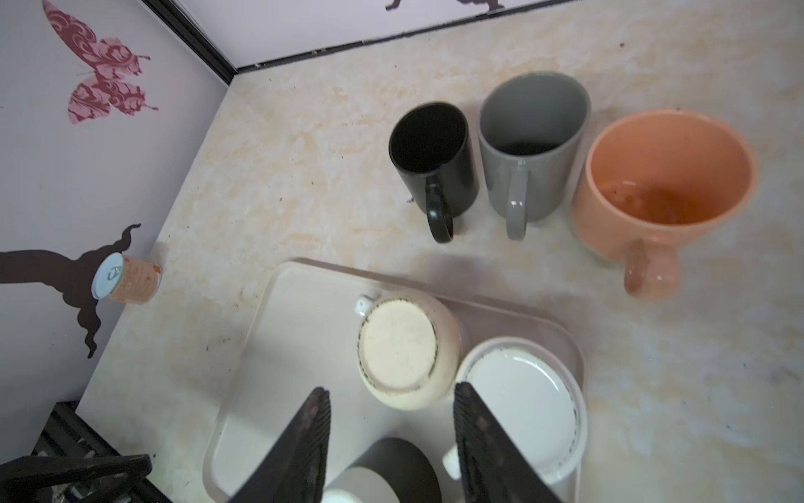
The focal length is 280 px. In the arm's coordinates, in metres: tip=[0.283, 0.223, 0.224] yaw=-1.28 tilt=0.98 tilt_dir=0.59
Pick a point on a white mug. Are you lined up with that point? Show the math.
White mug: pixel (408, 336)
Where the gripper would land, going straight down: (473, 388)
Error right in the image ≈ -0.031 m
Error up in the image ≈ 0.034 m
Image right, in the arm's axes = (cos(yaw), sin(yaw)) = (cos(-1.28), sin(-1.28)) = (0.287, -0.958)
Image up, in the arm's axes = (-sin(yaw), cos(yaw)) = (0.958, 0.287)
Move = error right * image right + error up * image up = -0.031 * (0.287, -0.958) + 0.034 * (0.958, 0.287) = (0.024, 0.039) m
Target = tip + move = (0.283, 0.223) + (0.024, 0.039) = (0.307, 0.262) m
Length of the move = sqrt(0.024^2 + 0.039^2) = 0.046 m
Lined up (within 0.02 m)? 0.046 >= 0.02, so no
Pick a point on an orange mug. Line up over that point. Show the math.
Orange mug: pixel (668, 177)
Where the gripper would land, going straight down: (473, 388)
Error right in the image ≈ 0.188 m
Error up in the image ≈ 0.151 m
Image right, in the arm's axes = (cos(yaw), sin(yaw)) = (cos(-1.28), sin(-1.28)) = (0.287, -0.958)
Image up, in the arm's axes = (-sin(yaw), cos(yaw)) = (0.958, 0.287)
Move = error right * image right + error up * image up = 0.188 * (0.287, -0.958) + 0.151 * (0.958, 0.287) = (0.199, -0.137) m
Target = tip + move = (0.283, 0.223) + (0.199, -0.137) = (0.482, 0.086) m
Length of the move = sqrt(0.199^2 + (-0.137)^2) = 0.242 m
Lined up before moving (within 0.02 m)? 0.242 >= 0.02, so no
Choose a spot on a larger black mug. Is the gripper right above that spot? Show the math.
Larger black mug: pixel (428, 143)
Where the gripper would land, going straight down: (473, 388)
Error right in the image ≈ -0.010 m
Error up in the image ≈ 0.233 m
Image right, in the arm's axes = (cos(yaw), sin(yaw)) = (cos(-1.28), sin(-1.28)) = (0.287, -0.958)
Image up, in the arm's axes = (-sin(yaw), cos(yaw)) = (0.958, 0.287)
Move = error right * image right + error up * image up = -0.010 * (0.287, -0.958) + 0.233 * (0.958, 0.287) = (0.220, 0.076) m
Target = tip + move = (0.283, 0.223) + (0.220, 0.076) = (0.503, 0.299) m
Length of the move = sqrt(0.220^2 + 0.076^2) = 0.233 m
Lined up (within 0.02 m)? 0.233 >= 0.02, so no
